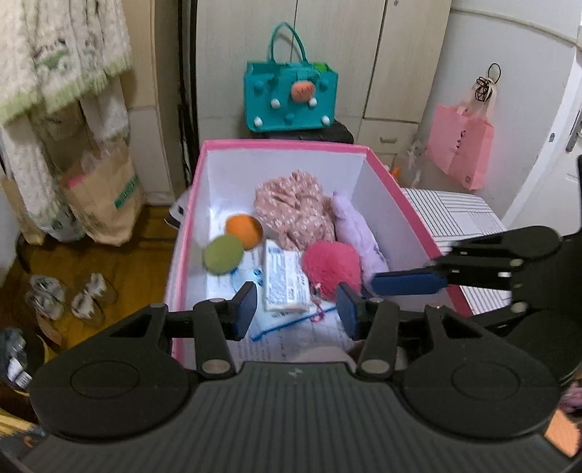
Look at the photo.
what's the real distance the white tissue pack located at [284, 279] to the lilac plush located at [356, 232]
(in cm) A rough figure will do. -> The segment joining the white tissue pack located at [284, 279] and the lilac plush located at [356, 232] has a length of 9 cm.
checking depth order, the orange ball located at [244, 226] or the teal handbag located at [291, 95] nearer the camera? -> Checking the orange ball located at [244, 226] against the teal handbag located at [291, 95], the one with less depth is the orange ball.
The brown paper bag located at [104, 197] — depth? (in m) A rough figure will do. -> The depth of the brown paper bag located at [104, 197] is 0.76 m.
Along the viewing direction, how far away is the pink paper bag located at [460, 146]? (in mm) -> The estimated depth of the pink paper bag located at [460, 146] from the camera is 856 mm.
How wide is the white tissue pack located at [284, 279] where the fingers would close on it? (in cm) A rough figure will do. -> The white tissue pack located at [284, 279] is approximately 4 cm in width.
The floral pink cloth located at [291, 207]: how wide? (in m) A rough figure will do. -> The breadth of the floral pink cloth located at [291, 207] is about 0.07 m.
